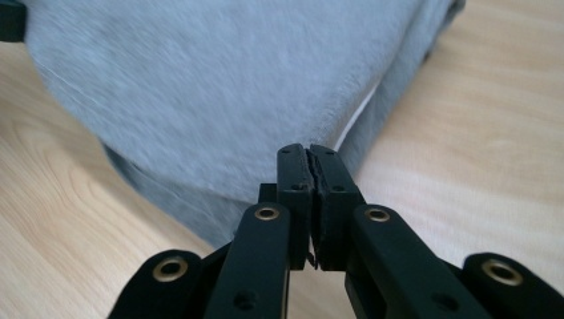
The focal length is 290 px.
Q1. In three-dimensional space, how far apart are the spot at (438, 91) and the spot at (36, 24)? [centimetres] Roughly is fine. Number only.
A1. 23

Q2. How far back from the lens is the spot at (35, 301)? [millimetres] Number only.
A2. 153

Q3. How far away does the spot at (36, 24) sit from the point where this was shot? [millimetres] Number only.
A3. 143

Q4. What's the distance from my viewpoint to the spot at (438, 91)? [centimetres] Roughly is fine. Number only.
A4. 19

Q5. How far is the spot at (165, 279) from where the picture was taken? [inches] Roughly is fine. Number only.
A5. 2

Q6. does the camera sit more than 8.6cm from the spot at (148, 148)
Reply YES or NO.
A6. YES

